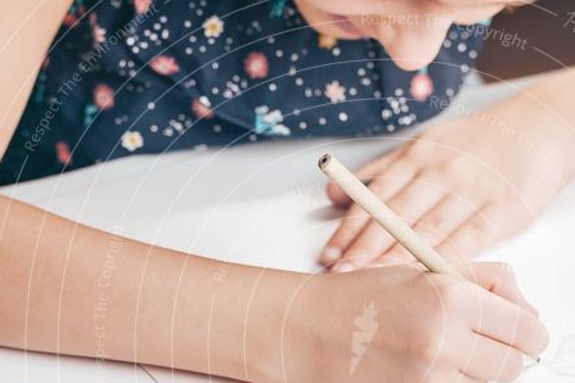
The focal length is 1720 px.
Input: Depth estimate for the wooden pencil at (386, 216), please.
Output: Roughly 0.781 m.
